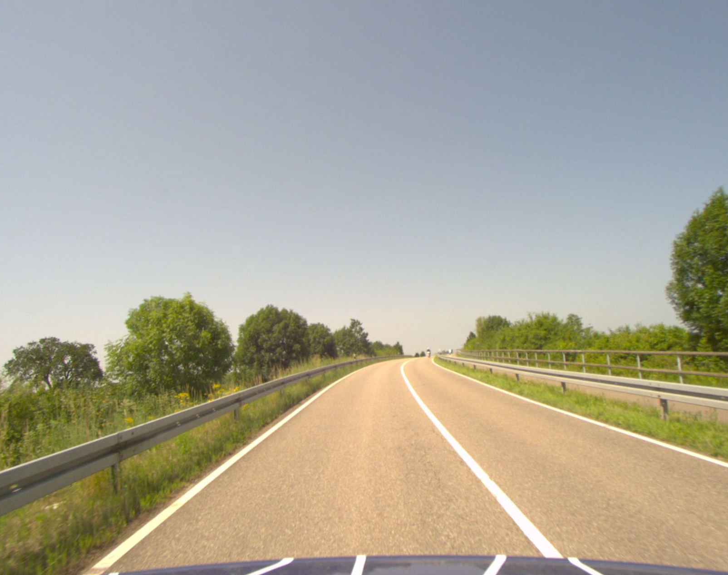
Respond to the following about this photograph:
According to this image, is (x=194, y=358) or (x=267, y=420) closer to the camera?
(x=267, y=420)

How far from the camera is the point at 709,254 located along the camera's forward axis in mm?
12884

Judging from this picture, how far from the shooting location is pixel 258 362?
96.3ft

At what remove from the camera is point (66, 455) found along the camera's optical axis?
18.0 feet

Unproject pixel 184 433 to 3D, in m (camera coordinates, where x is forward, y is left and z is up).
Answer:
(5.70, 2.60, -2.10)

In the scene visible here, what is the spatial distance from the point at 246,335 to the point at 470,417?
2375 centimetres

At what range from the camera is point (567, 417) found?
9.29 meters

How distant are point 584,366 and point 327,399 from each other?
11758 millimetres

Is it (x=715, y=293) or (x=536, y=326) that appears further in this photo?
(x=536, y=326)

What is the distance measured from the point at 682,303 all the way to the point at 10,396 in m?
19.2

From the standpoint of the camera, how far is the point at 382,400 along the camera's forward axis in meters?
13.8

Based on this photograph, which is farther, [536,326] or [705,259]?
[536,326]

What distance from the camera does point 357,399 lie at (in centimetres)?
1303

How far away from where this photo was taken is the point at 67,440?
223 inches

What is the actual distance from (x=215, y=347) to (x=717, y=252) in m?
16.8

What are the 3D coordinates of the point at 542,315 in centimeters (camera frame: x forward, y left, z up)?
(2927, -1252, -206)

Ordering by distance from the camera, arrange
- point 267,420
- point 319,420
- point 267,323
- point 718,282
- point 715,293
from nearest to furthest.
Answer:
point 267,420, point 319,420, point 718,282, point 715,293, point 267,323

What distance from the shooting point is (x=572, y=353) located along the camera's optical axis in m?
21.0

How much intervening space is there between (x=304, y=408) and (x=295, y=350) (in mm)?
19069

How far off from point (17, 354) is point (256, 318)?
63.0 m

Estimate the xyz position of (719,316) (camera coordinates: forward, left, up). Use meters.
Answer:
(12.64, -10.78, -0.93)

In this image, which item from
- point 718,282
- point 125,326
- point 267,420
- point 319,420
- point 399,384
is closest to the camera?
point 267,420

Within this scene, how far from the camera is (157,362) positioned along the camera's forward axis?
574 inches
